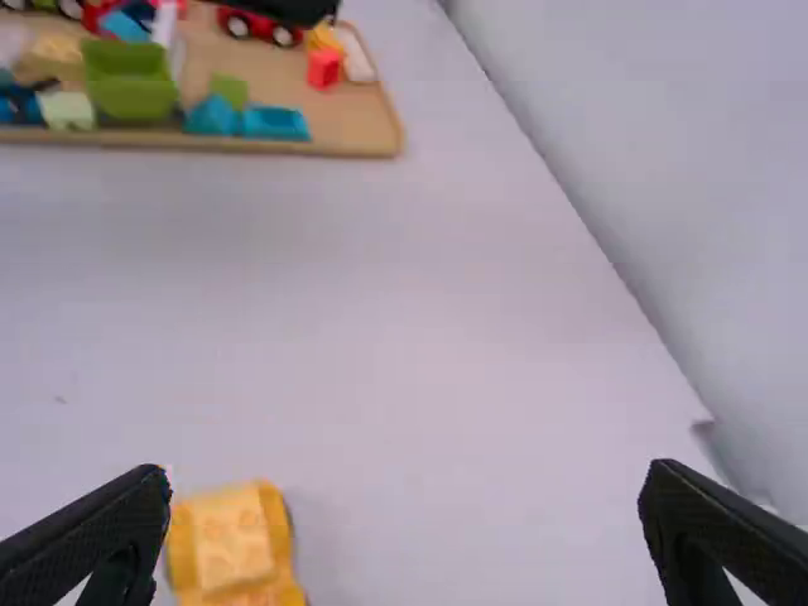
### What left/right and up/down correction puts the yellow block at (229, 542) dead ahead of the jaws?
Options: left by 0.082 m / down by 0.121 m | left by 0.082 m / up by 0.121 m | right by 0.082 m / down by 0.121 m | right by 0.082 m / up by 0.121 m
left by 0.082 m / down by 0.121 m

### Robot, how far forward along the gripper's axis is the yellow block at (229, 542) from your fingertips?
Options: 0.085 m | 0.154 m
0.085 m

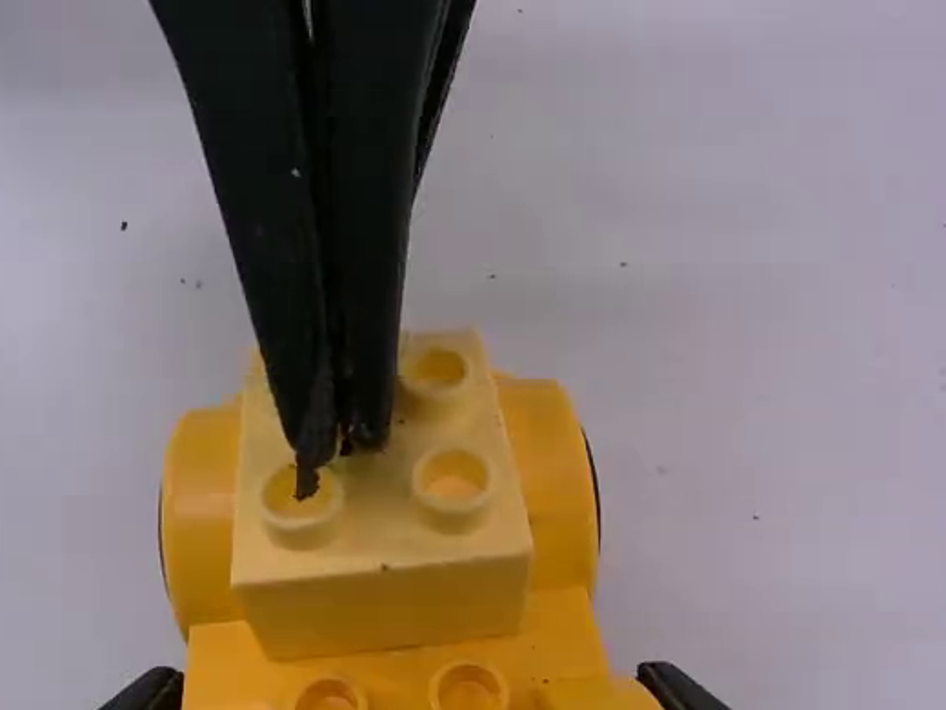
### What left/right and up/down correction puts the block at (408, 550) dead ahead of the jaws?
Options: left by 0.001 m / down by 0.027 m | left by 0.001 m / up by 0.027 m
left by 0.001 m / up by 0.027 m

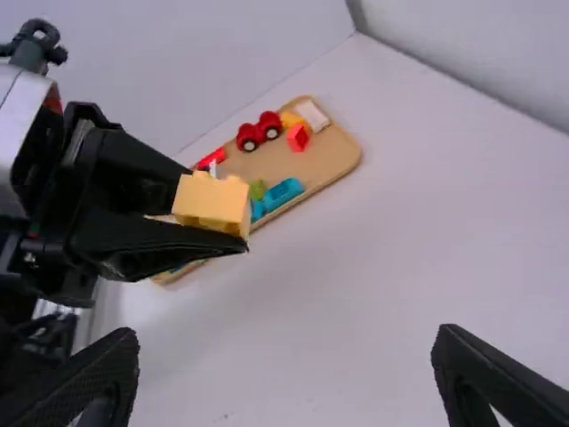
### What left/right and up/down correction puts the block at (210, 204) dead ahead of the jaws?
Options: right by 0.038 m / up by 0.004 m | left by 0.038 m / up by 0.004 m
left by 0.038 m / up by 0.004 m

